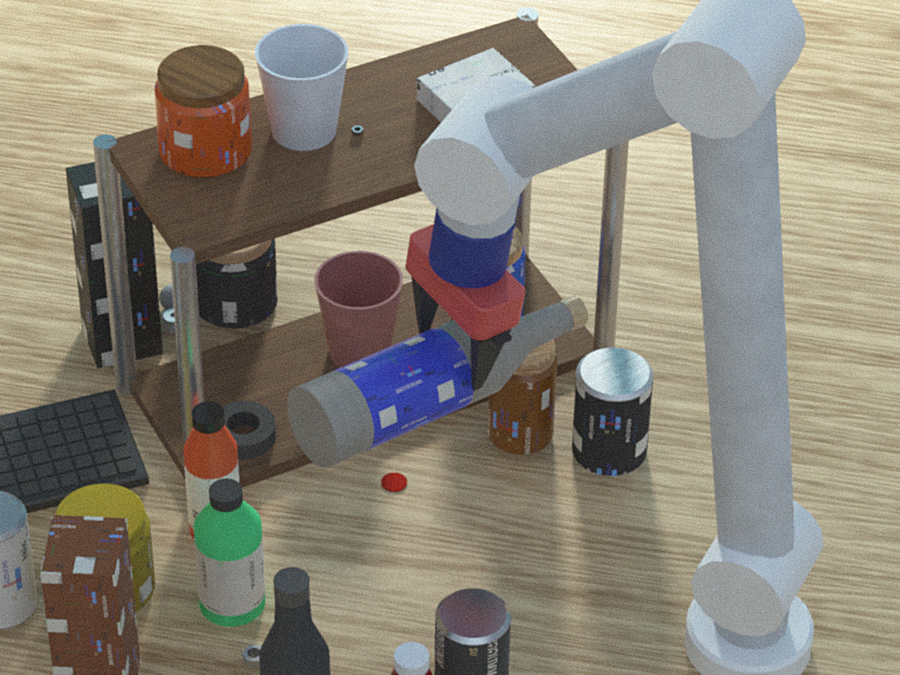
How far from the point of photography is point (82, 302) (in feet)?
9.303

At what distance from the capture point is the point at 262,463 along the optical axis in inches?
106.97

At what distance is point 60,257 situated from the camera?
296.1cm

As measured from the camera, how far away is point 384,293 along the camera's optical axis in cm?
281.7

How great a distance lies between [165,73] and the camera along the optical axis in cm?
252.3

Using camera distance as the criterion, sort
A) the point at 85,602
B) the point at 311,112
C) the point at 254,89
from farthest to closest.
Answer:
the point at 254,89
the point at 311,112
the point at 85,602

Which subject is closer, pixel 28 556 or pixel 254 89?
pixel 28 556

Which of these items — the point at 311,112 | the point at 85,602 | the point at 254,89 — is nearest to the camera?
the point at 85,602

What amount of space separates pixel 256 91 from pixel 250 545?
0.803 m

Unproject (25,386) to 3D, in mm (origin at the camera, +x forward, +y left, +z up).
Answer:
(2815, 427, -49)

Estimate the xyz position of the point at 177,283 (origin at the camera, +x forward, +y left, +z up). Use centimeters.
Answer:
(249.5, 24.2, 4.8)

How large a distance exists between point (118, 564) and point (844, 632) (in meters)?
0.681

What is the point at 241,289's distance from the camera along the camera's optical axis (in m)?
2.839

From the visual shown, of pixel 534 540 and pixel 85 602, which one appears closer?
pixel 85 602

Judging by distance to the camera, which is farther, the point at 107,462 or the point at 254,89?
the point at 254,89

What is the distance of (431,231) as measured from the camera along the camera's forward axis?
2.462 meters

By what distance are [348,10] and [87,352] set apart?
2.117 ft

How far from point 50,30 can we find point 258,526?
94.4cm

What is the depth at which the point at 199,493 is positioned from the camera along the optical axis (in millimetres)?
2609

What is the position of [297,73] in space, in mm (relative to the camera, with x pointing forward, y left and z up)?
(2613, 142, 246)

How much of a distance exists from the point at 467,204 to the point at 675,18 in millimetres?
1025

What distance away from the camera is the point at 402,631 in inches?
101.60

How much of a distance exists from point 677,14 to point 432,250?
3.195 ft
